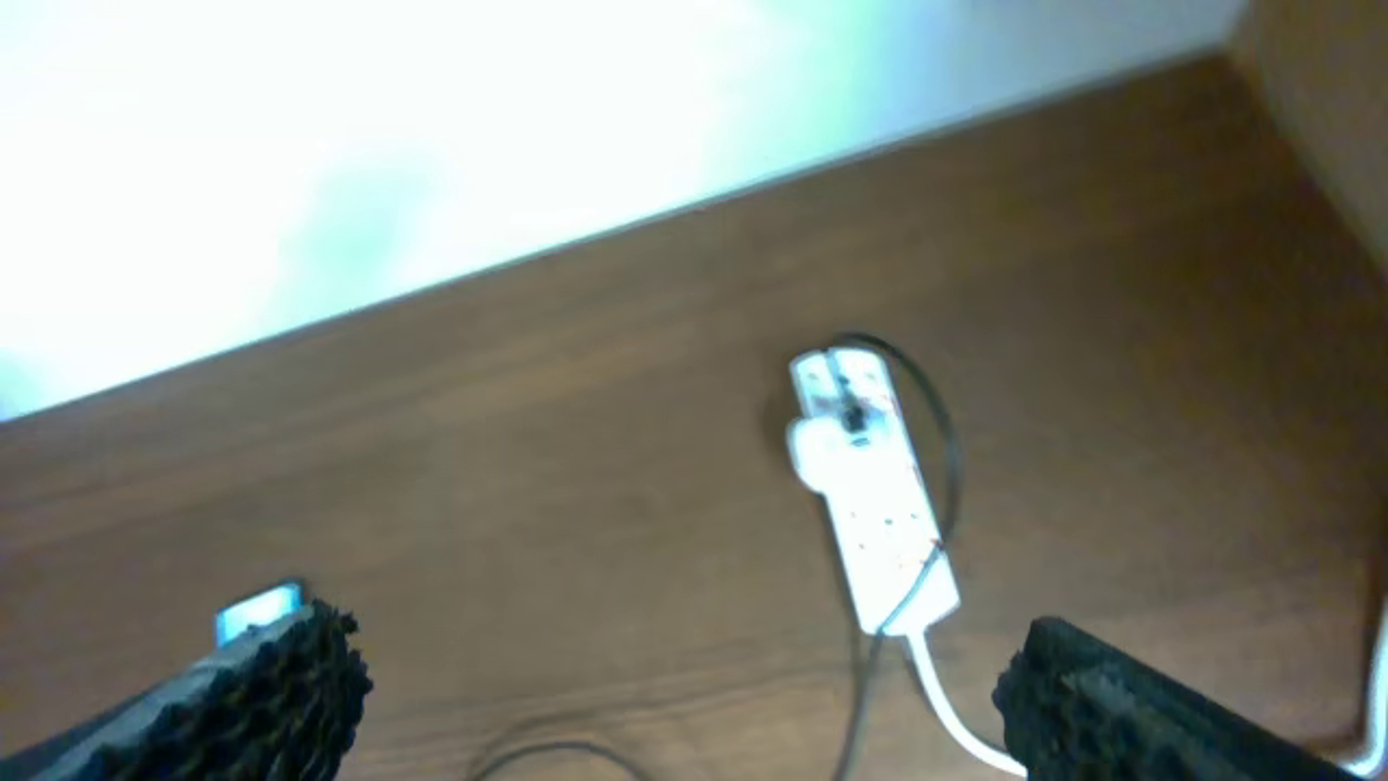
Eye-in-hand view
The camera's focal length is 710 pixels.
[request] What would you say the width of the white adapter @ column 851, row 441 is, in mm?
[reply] 69
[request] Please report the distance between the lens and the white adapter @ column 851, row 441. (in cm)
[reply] 48.3
